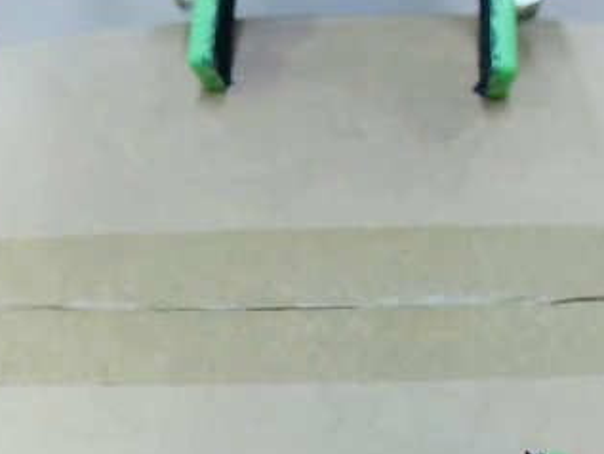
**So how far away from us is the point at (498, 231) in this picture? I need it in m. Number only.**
0.189

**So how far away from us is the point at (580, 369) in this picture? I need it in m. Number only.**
0.162

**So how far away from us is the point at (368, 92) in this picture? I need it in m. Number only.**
0.224

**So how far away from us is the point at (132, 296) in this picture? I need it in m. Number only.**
0.182

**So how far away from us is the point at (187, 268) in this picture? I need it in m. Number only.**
0.187

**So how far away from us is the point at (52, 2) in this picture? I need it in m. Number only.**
0.456

